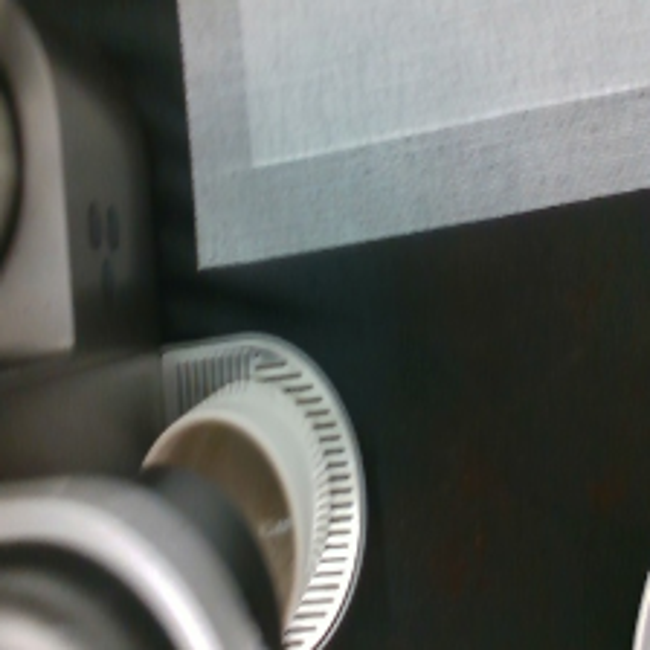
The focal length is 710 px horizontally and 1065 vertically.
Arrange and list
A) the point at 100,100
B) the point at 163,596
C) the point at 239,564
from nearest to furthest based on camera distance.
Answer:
the point at 163,596, the point at 239,564, the point at 100,100

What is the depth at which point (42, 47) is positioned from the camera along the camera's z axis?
1.155ft

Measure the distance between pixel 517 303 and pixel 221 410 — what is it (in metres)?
0.198

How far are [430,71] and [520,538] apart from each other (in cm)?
21.0

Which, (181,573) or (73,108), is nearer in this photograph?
(181,573)

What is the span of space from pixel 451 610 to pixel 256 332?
17.7cm

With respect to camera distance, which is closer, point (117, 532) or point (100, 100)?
point (117, 532)

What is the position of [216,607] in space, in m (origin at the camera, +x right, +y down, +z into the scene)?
(-0.032, 0.051, 0.194)

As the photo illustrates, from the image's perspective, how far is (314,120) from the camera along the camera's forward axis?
0.472m

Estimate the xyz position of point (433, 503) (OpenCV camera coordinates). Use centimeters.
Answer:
(6.5, 7.8, 46.9)

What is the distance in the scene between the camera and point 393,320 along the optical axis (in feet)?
1.537

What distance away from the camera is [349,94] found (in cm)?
46.9

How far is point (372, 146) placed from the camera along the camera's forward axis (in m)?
0.468

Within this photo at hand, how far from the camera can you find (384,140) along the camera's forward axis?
467 millimetres

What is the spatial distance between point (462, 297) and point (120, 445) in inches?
8.66

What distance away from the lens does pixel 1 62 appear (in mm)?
353

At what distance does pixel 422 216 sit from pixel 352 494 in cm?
12.9

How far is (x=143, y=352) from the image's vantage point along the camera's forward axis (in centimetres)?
44.2

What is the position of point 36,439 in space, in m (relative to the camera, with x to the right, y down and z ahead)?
(-0.133, 0.034, 0.321)

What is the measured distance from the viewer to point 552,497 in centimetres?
46.0

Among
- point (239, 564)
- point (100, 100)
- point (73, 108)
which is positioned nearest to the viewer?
point (239, 564)

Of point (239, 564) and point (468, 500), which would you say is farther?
point (468, 500)

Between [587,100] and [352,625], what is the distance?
0.894ft
